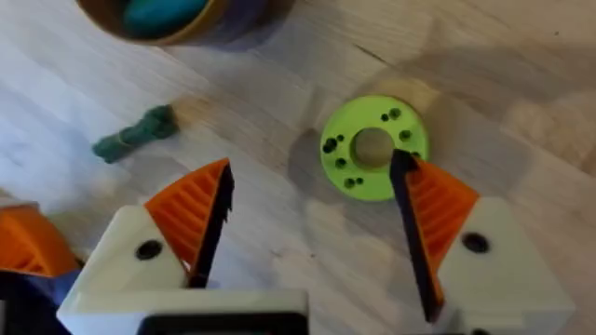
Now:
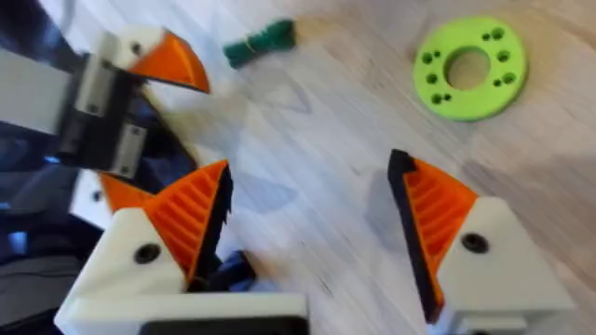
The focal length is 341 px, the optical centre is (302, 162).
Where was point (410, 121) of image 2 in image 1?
[328, 200]
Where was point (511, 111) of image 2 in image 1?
hidden
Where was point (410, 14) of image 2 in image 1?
[298, 90]
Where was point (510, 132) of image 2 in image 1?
hidden
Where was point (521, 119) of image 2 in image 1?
hidden
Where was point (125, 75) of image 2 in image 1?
out of view
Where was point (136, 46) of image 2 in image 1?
out of view
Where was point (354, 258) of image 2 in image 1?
out of view
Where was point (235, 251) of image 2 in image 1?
out of view
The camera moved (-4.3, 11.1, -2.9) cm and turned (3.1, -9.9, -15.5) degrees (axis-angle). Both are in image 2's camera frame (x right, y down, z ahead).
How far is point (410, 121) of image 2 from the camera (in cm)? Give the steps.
In image 1: (328, 200)
Lens distortion: small
With the camera's turn undone = (328, 200) rotated by (-3.1, 9.9, 15.5) degrees = (374, 234)
Parallax in y = 234 − 121 = 113 px
Pixels from centre = 234 − 162 = 72 px
Depth = (focal length × move down − pixels from centre × move ahead) / parallax = (341 × 11.1 − 72 × (-2.9)) / 113 = (3785.1 − (-208.8)) / 113 = 3993.9 / 113 = 35.3 cm
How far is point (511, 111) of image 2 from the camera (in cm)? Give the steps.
In image 1: hidden, so can't triangulate
Depth by eye ≈ 30.7 cm
